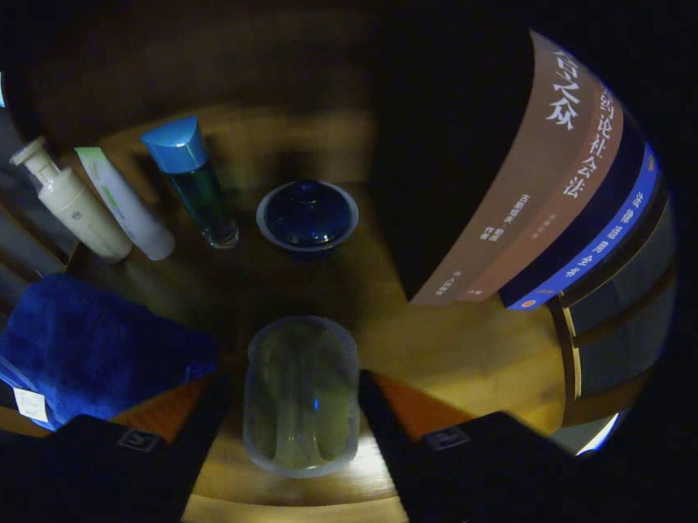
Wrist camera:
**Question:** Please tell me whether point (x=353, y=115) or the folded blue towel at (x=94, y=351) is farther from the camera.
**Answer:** Point (x=353, y=115).

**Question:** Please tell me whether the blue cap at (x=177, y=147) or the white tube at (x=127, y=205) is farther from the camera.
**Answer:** The white tube.

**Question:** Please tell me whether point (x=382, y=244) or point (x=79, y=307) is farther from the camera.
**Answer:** Point (x=382, y=244).

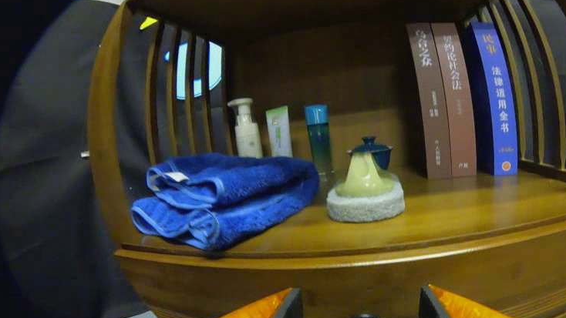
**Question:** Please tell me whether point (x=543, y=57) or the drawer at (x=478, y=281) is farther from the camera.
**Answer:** Point (x=543, y=57).

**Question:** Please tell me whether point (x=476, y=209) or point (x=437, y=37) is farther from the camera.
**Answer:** Point (x=437, y=37).

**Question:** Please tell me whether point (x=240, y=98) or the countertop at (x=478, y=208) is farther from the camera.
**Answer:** Point (x=240, y=98).

